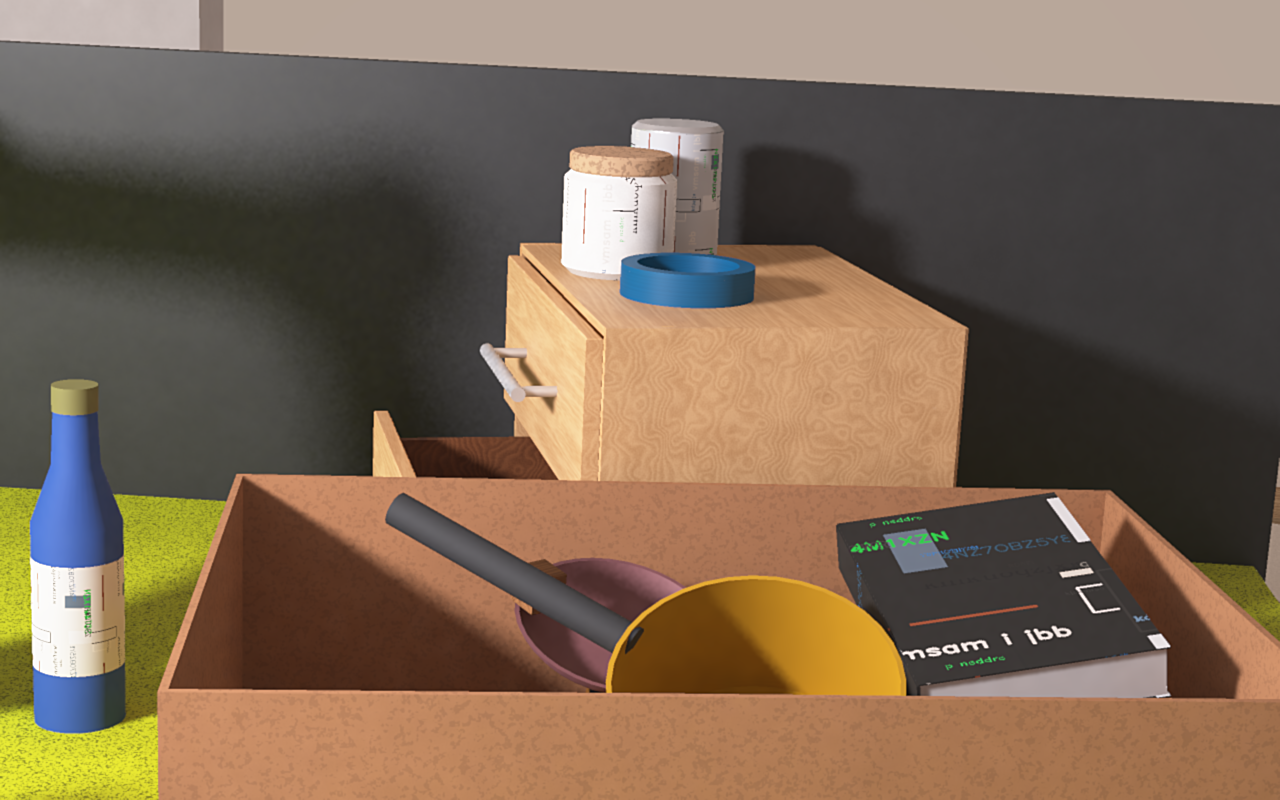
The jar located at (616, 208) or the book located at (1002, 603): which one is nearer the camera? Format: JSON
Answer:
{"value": "book"}
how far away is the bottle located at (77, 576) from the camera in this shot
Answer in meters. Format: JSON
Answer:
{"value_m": 1.38}
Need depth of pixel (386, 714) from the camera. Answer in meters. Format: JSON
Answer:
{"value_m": 1.04}
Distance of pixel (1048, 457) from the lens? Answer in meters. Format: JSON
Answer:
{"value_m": 1.88}
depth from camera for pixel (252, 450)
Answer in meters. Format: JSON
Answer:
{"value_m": 1.94}
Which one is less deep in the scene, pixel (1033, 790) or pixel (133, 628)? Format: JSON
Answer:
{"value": "pixel (1033, 790)"}
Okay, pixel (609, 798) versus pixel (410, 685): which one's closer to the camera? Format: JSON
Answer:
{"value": "pixel (609, 798)"}
